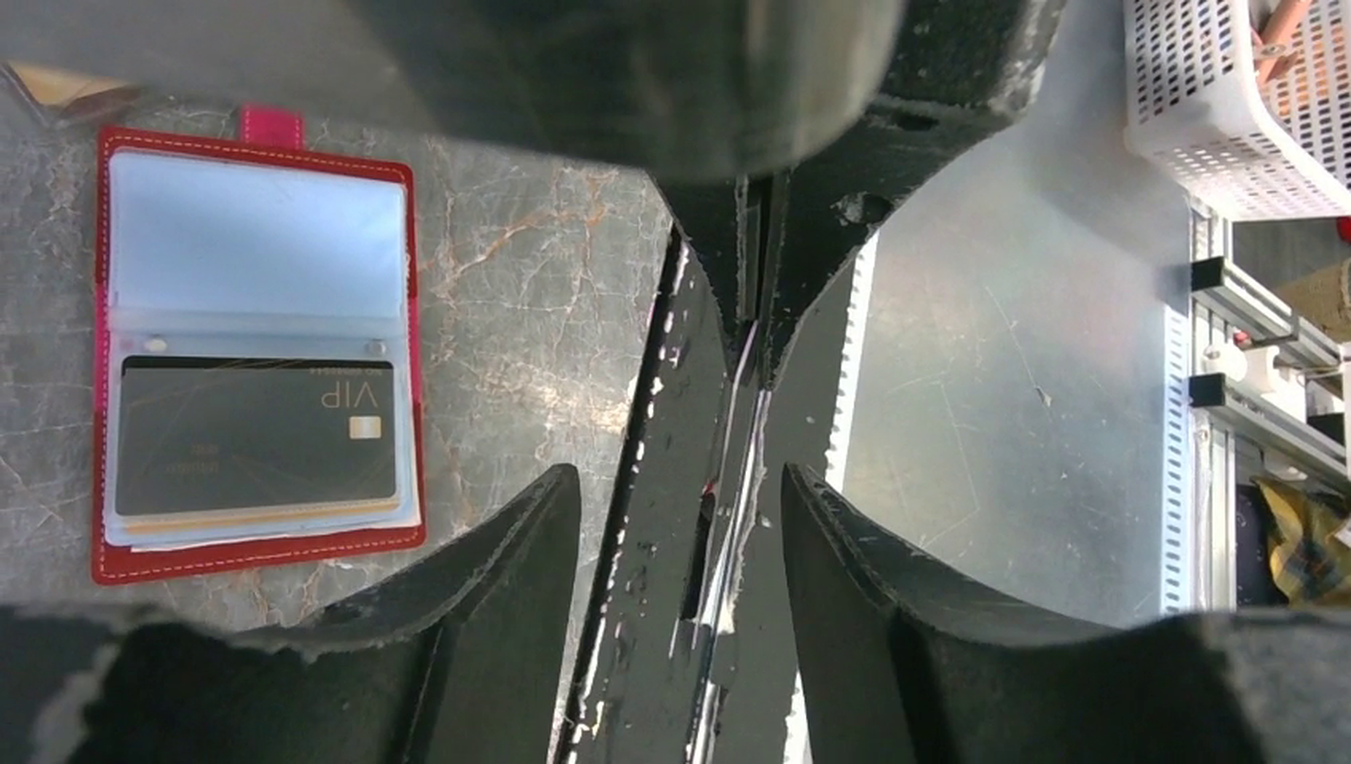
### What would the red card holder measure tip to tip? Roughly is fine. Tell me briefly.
Maybe 156 mm.

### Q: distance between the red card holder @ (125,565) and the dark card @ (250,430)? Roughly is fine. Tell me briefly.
I'd say 56 mm.

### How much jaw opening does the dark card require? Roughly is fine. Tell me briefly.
Approximately 52 mm.

